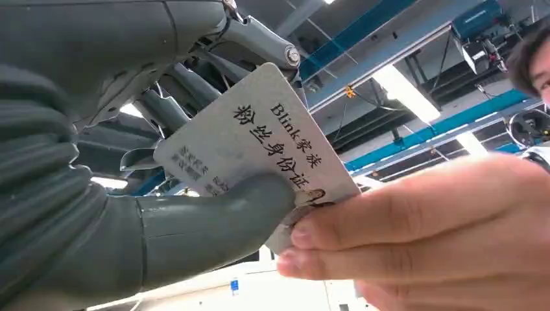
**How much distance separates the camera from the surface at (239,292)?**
About 16 inches

